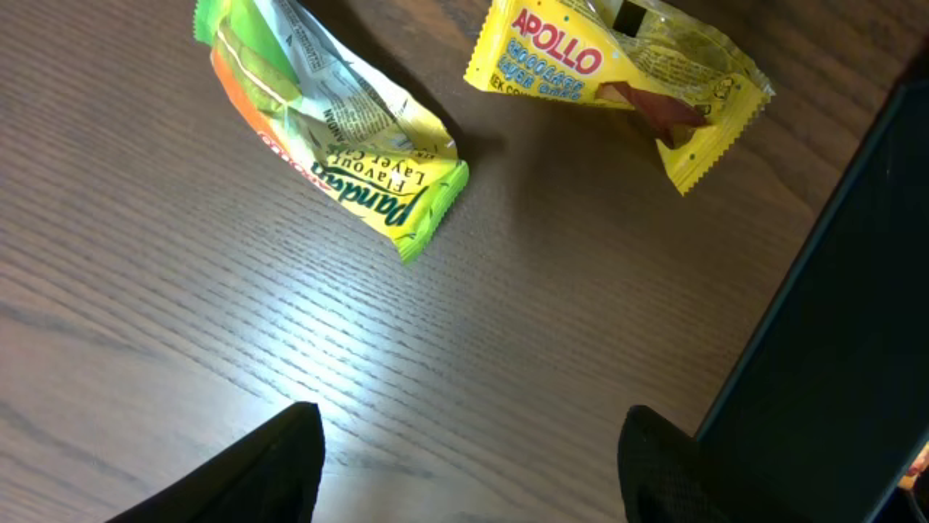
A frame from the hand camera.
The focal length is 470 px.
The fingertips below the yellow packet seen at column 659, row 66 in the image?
Yes

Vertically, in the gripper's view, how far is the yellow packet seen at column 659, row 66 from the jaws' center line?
Up: 6.2 centimeters

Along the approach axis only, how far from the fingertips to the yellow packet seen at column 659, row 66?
10.5 centimeters

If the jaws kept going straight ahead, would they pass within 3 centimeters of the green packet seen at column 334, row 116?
No

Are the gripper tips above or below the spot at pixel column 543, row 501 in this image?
Above

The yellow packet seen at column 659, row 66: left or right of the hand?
Right

